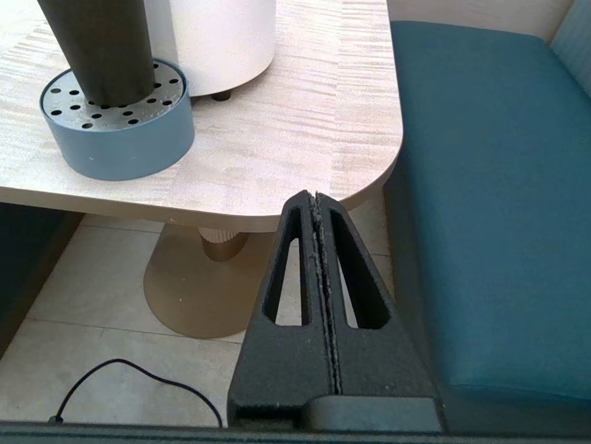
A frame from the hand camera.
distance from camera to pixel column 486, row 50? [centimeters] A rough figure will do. 120 cm.
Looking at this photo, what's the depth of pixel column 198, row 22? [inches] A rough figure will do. 14 in.
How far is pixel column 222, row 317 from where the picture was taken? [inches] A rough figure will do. 41 in.
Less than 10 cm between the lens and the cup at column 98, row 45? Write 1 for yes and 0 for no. 0
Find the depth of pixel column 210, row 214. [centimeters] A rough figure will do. 31 cm.
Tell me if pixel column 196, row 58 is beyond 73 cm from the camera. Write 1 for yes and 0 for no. 0
